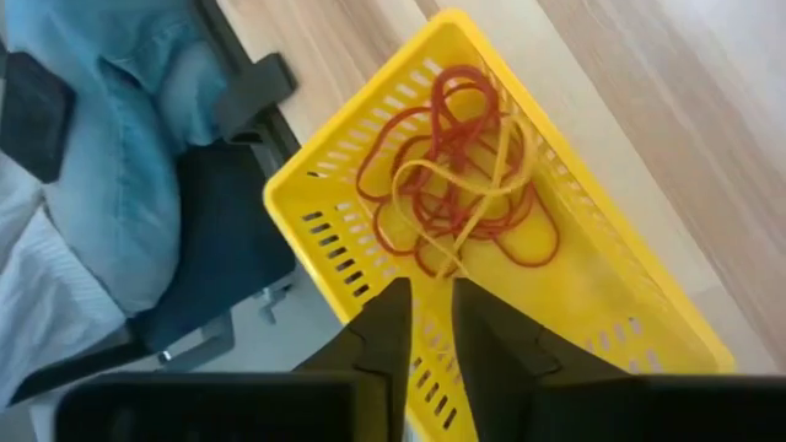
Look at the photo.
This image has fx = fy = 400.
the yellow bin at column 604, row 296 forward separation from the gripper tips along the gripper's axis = 6.4 cm
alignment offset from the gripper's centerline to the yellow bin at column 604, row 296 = right: 8.5 cm, down: 4.0 cm
